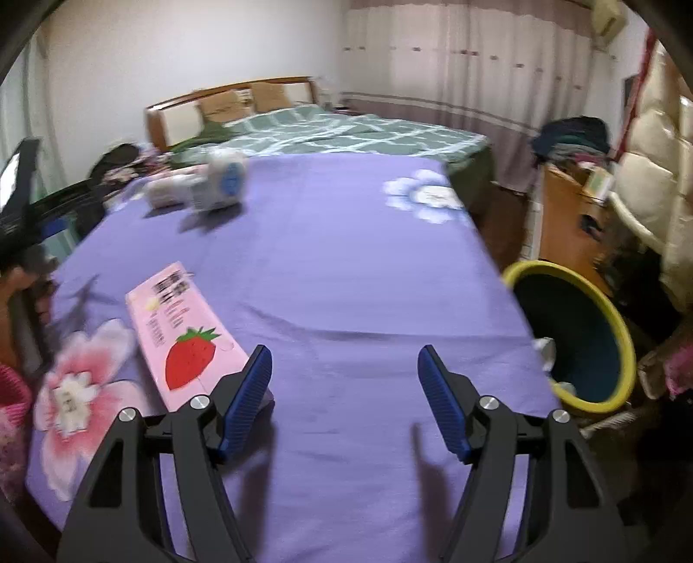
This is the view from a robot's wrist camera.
**Question:** Of the surface at x=276, y=238 and the pink carton at x=182, y=333, which lies nearer to the camera?
**Answer:** The pink carton at x=182, y=333

**Question:** Give the depth of the surface at x=215, y=79 relative to the camera. Use mm.
**Answer:** Approximately 1717 millimetres

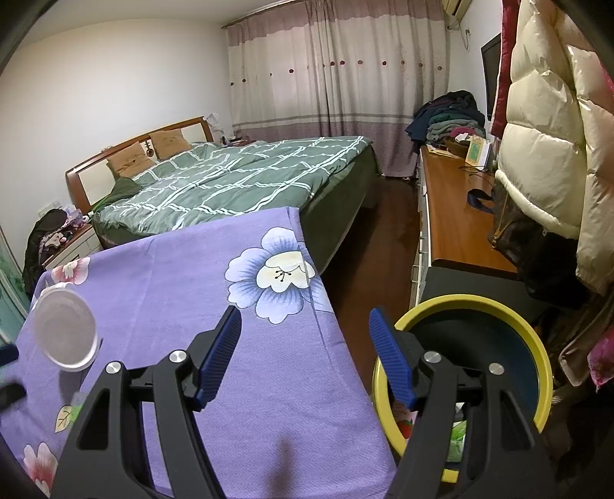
**Question:** Of the surface at x=463, y=232 and the purple table at x=268, y=384, which lies nearer to the camera?
**Answer:** The purple table at x=268, y=384

**Question:** Give the depth of the surface at x=200, y=113 relative to the camera. Use mm.
**Answer:** Approximately 2512 millimetres

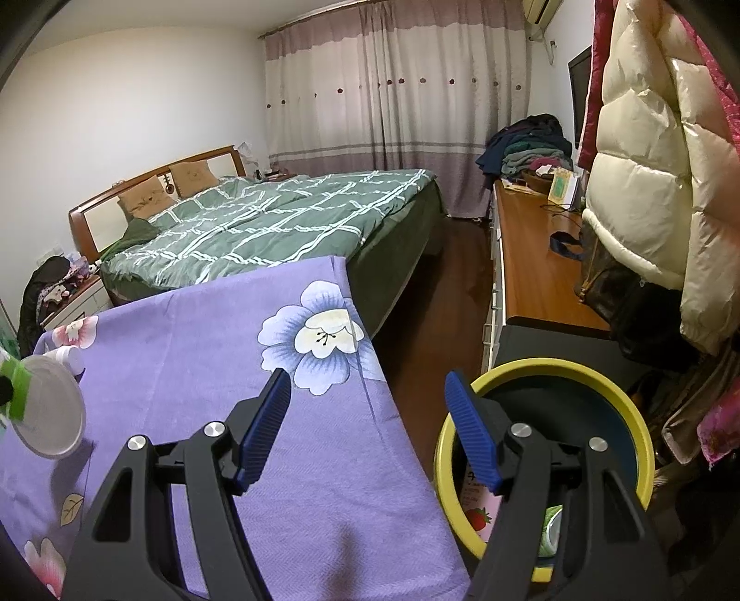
**Question:** Of the surface at x=332, y=243 and the surface at x=504, y=263, which lies nearer to the camera?
**Answer:** The surface at x=504, y=263

**Question:** Give the depth of the surface at x=421, y=139 relative to the camera. Use mm.
**Answer:** Approximately 2442 millimetres

